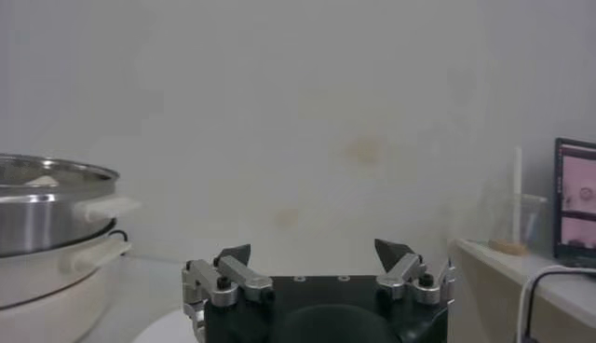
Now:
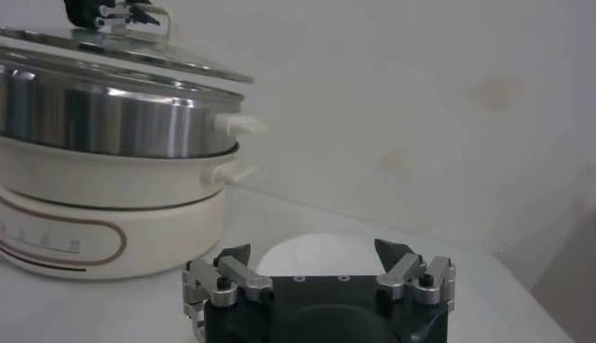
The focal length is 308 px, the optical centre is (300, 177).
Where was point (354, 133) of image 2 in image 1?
[252, 198]
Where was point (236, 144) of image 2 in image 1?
[111, 222]
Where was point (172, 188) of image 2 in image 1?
[28, 282]
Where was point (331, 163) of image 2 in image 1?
[234, 227]
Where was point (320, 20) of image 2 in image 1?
[214, 98]
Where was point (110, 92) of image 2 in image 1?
out of view
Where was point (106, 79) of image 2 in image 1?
out of view
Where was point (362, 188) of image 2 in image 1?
[265, 248]
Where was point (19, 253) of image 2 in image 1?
out of view
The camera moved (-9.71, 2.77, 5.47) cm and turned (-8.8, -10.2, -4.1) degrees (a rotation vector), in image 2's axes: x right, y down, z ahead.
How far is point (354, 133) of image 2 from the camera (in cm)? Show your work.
Match in image 1: (252, 198)
Lens distortion: small
With the camera's turn undone = (252, 198) rotated by (8.8, 10.2, 4.1) degrees = (308, 149)
Shift in x = 308 − 354 = -46 px
Pixels from centre = 308 − 300 = 8 px
Depth = (focal length × move right − pixels from centre × move ahead) ÷ shift = (308 × (-9.71) − 8 × 5.47) ÷ (-46) = (-2990.68 − 43.76) ÷ (-46) = -3034.44 ÷ (-46) = 66.0 cm
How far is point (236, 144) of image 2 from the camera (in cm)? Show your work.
Match in image 1: (111, 222)
Lens distortion: small
With the camera's turn undone = (111, 222) rotated by (8.8, 10.2, 4.1) degrees = (180, 162)
Shift in x = 180 − 236 = -56 px
Pixels from centre = 180 − 300 = -120 px
Depth = (focal length × move right − pixels from centre × move ahead) ÷ shift = (308 × (-9.71) − (-120) × 5.47) ÷ (-56) = (-2990.68 − (-656.4)) ÷ (-56) = -2334.28 ÷ (-56) = 41.7 cm
